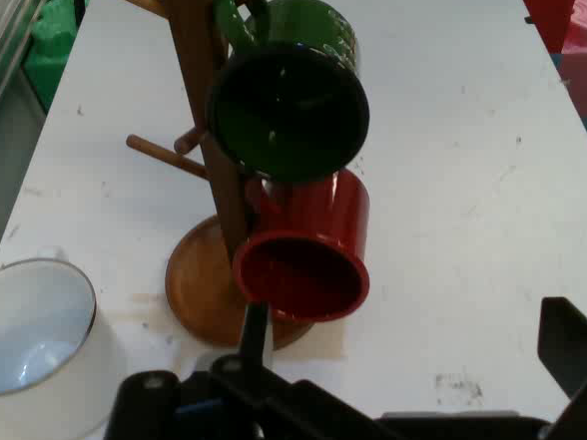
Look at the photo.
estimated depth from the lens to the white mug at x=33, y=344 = 48.5 cm
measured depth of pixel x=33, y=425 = 42.5 cm
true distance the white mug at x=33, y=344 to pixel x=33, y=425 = 7.9 cm
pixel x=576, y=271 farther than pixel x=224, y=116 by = 16.9 cm
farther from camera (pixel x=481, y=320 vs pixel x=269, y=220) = Pixel x=481, y=320
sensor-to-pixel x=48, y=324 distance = 48.8 cm
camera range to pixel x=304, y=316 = 46.8 cm
